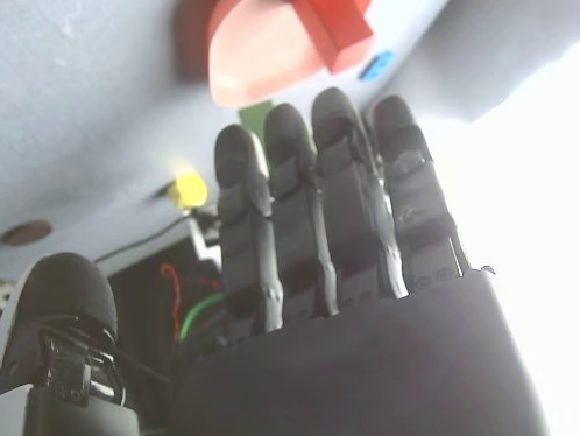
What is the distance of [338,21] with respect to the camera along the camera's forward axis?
0.284 meters

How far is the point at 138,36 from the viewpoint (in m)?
0.258

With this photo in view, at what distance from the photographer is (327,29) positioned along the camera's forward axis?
284 mm

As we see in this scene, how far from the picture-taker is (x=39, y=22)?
20.9cm

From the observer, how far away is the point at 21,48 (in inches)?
8.54

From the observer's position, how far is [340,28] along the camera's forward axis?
28.3cm

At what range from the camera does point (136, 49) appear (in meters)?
0.269

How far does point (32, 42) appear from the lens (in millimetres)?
218

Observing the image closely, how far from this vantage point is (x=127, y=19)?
0.788 feet

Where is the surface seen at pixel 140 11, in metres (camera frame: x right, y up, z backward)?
(-0.088, 0.121, -0.240)
